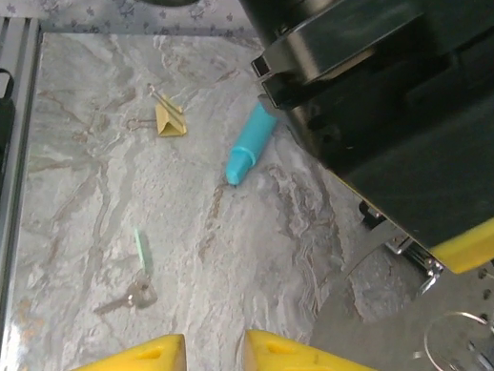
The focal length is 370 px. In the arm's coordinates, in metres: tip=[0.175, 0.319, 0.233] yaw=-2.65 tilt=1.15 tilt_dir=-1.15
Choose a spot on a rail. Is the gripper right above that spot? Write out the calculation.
Rail: pixel (1, 218)
Going straight down, the gripper lands: below the image
Offset right in the image: about -0.172 m
Offset up in the image: about 0.191 m
Image right, in the arm's axes = (cos(yaw), sin(yaw)) = (cos(-2.65), sin(-2.65)) = (-0.882, -0.472)
Image up, in the arm's axes = (-sin(yaw), cos(yaw)) = (0.472, -0.882)
Move = offset right * image right + offset up * image up = -0.172 * (-0.882, -0.472) + 0.191 * (0.472, -0.882) = (0.242, -0.087) m
Target = tip + move = (0.175, 0.319) + (0.242, -0.087) = (0.417, 0.232) m
Distance to move = sqrt(0.242^2 + (-0.087)^2) = 0.257 m
Lined up (within 0.02 m)? 0.257 >= 0.02, so no
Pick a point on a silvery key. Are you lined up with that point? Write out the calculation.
Silvery key: pixel (133, 295)
Going straight down, the gripper lands: below the image
Offset right in the image: about -0.039 m
Offset up in the image: about 0.120 m
Image right, in the arm's axes = (cos(yaw), sin(yaw)) = (cos(-2.65), sin(-2.65)) = (-0.882, -0.472)
Image up, in the arm's axes = (-sin(yaw), cos(yaw)) = (0.472, -0.882)
Move = offset right * image right + offset up * image up = -0.039 * (-0.882, -0.472) + 0.120 * (0.472, -0.882) = (0.091, -0.087) m
Target = tip + move = (0.175, 0.319) + (0.091, -0.087) = (0.266, 0.232) m
Distance to move = sqrt(0.091^2 + (-0.087)^2) = 0.126 m
Lined up (within 0.02 m)? 0.126 >= 0.02, so no
